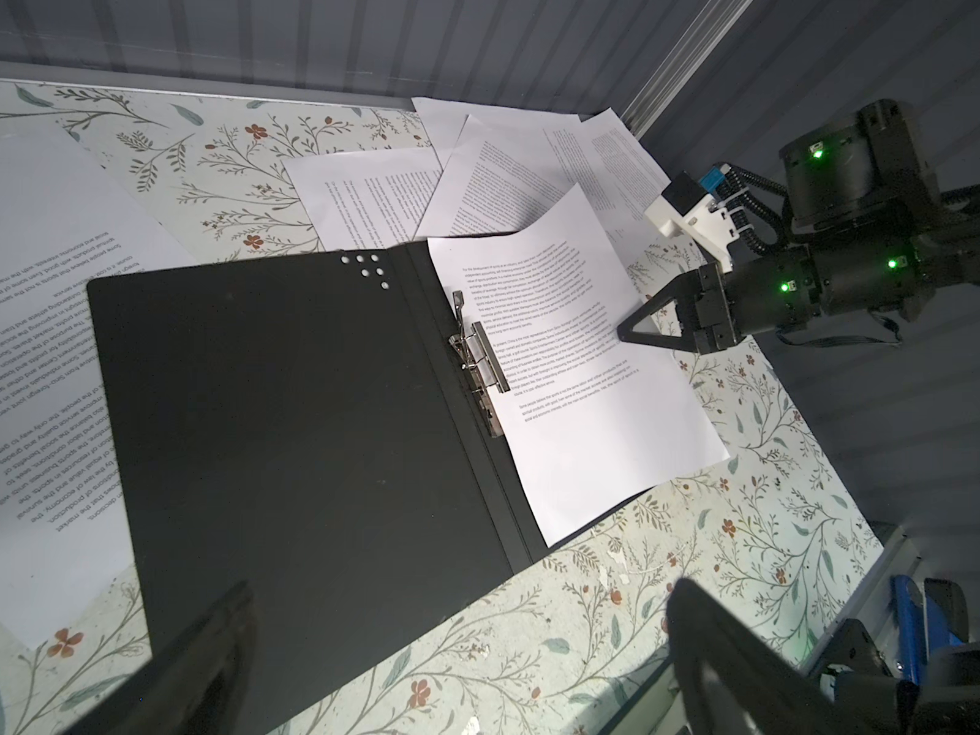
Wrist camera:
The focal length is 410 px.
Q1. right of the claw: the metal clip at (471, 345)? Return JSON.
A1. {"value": true}

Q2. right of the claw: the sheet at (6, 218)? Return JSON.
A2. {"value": false}

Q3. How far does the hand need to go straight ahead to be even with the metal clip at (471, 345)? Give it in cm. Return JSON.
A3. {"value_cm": 30.6}

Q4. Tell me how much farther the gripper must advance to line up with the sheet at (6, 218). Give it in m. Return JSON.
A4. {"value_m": 0.252}

